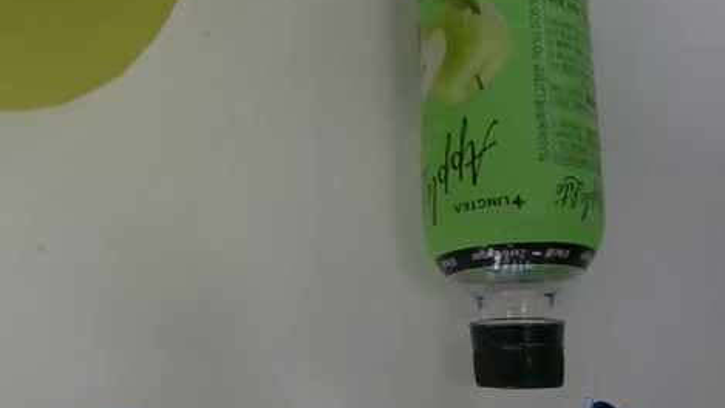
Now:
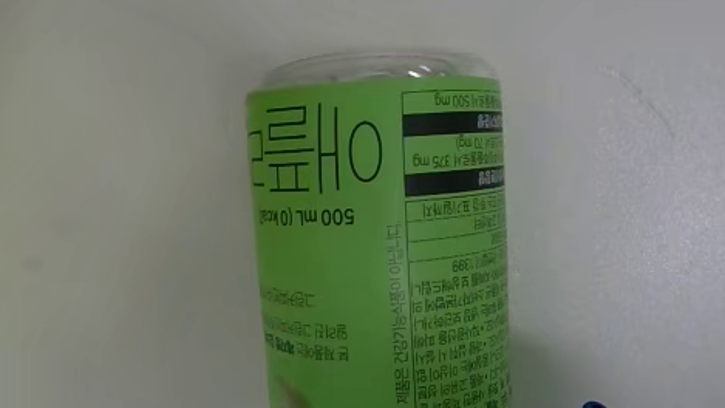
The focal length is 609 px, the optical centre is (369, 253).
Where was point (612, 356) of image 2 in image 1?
[648, 75]
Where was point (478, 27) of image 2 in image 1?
out of view
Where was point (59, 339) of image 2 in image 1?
[219, 90]
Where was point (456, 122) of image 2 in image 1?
out of view
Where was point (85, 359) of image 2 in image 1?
[239, 103]
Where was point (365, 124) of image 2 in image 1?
out of view
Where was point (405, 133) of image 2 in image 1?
out of view
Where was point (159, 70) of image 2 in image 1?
out of view
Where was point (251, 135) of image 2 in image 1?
out of view
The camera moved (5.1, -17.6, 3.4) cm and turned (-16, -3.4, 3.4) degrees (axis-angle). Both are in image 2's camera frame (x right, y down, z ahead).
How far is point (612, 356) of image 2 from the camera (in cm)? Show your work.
Same point in image 1: (648, 75)
Lens distortion: small
With the camera's turn undone = (648, 75) rotated by (16, 3.4, -3.4) degrees = (719, -163)
Shift in y = -163 - 356 = -519 px
Pixels from centre = -163 - 253 = -416 px
Depth = (focal length * move down - pixels from centre * move ahead) / shift = (609 * (-17.6) - (-416) * 3.4) / (-519) = (-10718.4 - (-1414.4)) / (-519) = -9304 / (-519) = 17.9 cm
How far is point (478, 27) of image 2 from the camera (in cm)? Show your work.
Same point in image 1: out of view, so can't triangulate
Depth by eye: about 17.5 cm
